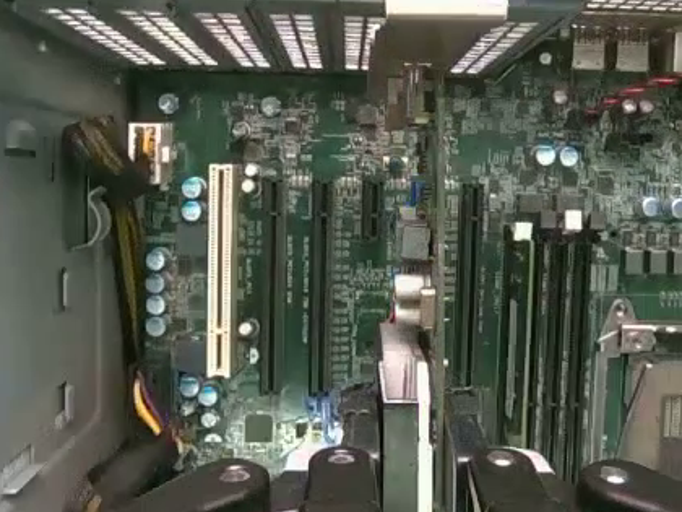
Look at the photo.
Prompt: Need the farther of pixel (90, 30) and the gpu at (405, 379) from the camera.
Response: Pixel (90, 30).

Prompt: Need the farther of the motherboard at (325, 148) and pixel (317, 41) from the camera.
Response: The motherboard at (325, 148).

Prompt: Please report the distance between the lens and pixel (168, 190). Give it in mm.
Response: Approx. 268mm.

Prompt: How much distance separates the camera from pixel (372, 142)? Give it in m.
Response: Approx. 0.265m.

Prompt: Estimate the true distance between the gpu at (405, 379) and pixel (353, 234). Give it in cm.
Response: Approx. 12.8cm.

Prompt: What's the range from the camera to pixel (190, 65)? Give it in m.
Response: Approx. 0.249m.

